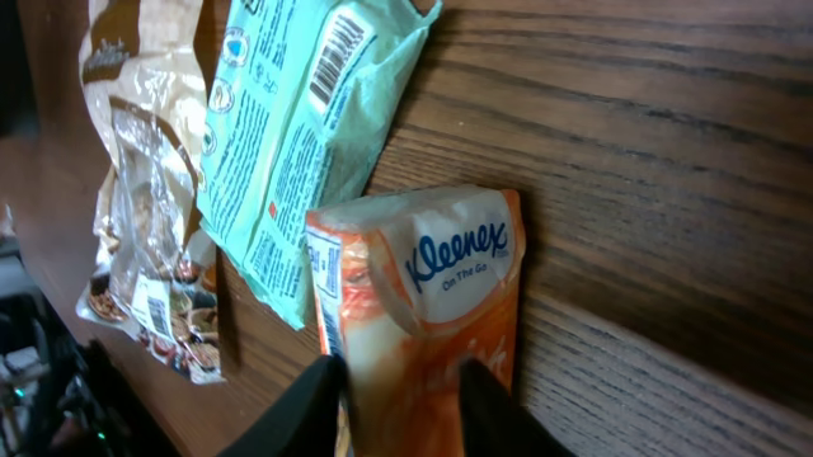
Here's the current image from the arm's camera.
Prompt: Do I correct left or right to get aligned with the teal plastic packet at (320,55)?
A: left
B: right
Response: A

Prompt: Is the barcode at (346,33) positioned less than 20cm from the arm's fingertips?
A: Yes
B: No
Response: A

Prompt: I'd like to know the vertical offset, gripper frame, from my fingers' line to the orange packet at (416,251).
A: up 3.2cm
B: down 3.2cm
Response: A

Prompt: How far must I translate sideways so my jaws align with the orange packet at (416,251)?
Response: Right 0.3cm

Prompt: Determine the axial distance between the fingertips and the teal plastic packet at (320,55).
A: 8.2cm
B: 2.9cm
C: 4.1cm
D: 5.8cm
Response: D

